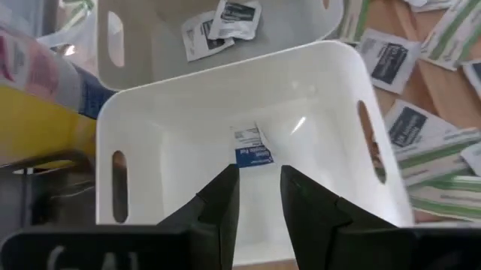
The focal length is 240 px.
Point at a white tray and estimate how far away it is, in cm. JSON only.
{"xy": [150, 150], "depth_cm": 23.7}
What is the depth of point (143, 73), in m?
0.26
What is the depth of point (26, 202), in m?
0.25
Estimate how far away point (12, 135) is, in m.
0.17
